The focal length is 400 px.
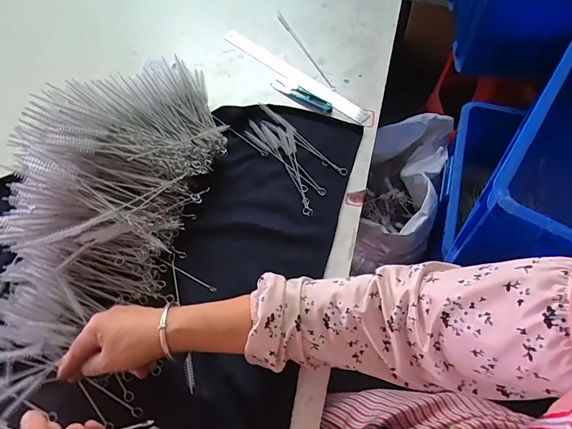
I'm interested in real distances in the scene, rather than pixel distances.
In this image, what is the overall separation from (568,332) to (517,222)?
292mm

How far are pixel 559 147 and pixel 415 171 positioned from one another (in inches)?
11.86

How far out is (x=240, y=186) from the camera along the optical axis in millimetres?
556

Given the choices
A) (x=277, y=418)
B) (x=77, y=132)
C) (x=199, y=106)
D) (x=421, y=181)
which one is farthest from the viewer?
(x=421, y=181)

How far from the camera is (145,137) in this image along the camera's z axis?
49.7 cm

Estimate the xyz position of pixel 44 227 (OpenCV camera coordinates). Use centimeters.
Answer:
(-26.3, 1.4, 43.1)

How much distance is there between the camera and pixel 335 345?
341 mm

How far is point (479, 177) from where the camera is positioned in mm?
893

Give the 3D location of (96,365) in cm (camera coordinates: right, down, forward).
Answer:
(-18.1, 14.4, 37.7)

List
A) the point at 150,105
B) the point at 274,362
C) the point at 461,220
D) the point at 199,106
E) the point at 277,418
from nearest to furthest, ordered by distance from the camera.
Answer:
the point at 274,362 < the point at 277,418 < the point at 150,105 < the point at 199,106 < the point at 461,220

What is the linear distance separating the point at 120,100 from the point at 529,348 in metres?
0.508

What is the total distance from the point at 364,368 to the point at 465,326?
0.103m

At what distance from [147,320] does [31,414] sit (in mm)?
109

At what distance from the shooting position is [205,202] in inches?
21.12

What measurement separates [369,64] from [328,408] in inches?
21.77

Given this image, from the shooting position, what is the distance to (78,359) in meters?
0.395

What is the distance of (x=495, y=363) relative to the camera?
26.8cm

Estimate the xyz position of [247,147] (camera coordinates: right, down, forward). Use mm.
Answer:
(-59, -102, 605)

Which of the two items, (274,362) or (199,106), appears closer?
(274,362)

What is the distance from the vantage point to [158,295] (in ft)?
1.540

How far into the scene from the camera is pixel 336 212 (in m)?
0.541

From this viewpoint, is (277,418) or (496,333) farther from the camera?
(277,418)

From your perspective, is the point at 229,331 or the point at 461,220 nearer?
the point at 229,331
